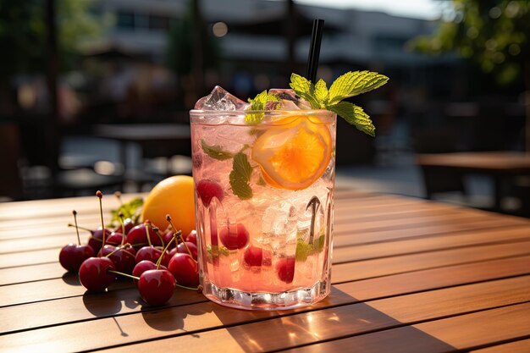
Q1. Which one is less deep in the scene, point (x=284, y=113) or the cherry seen at (x=74, y=252)?
A1. point (x=284, y=113)

Q2. What is the depth value of the orange slice in m?
A2. 0.506

Q3. Estimate the real-world distance between the cherry seen at (x=74, y=252) and the ice cube seen at (x=220, y=101). Give it in m.
A3. 0.140

